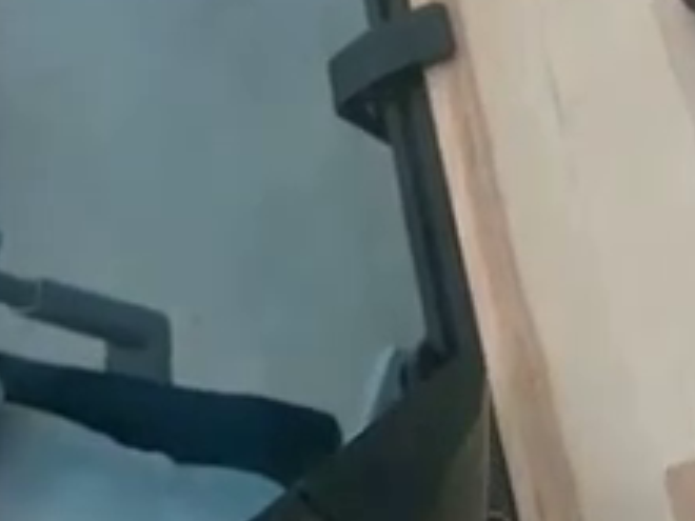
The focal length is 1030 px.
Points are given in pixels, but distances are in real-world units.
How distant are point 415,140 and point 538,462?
139 mm

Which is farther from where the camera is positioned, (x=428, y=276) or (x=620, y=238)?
(x=428, y=276)

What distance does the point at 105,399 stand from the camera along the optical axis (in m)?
0.898

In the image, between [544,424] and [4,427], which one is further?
[4,427]

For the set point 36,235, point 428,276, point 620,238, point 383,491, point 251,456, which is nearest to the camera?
point 383,491

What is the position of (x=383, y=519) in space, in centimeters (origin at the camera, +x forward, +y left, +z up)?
(7.1, -0.3, -1.8)

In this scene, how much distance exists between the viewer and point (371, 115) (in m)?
0.436

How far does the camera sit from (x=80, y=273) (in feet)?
5.650

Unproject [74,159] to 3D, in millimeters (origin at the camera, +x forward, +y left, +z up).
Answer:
(1807, 448, 172)

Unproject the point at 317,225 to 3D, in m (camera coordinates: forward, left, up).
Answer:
(1.452, 0.036, 0.049)

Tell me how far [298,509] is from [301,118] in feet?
4.815

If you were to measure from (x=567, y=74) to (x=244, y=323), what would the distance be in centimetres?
114.5

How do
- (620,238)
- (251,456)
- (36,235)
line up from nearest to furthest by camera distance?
(620,238) < (251,456) < (36,235)

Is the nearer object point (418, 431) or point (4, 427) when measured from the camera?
point (418, 431)

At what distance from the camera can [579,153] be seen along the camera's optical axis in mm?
364

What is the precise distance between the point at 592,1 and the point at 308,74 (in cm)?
118.3

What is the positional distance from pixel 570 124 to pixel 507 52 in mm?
45

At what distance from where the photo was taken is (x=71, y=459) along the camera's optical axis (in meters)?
0.834

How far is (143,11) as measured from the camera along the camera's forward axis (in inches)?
71.03

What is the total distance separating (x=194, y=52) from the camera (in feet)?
5.584

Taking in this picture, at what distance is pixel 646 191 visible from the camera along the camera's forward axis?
343 millimetres

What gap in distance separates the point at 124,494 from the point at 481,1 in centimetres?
51.5

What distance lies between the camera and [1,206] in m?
1.889
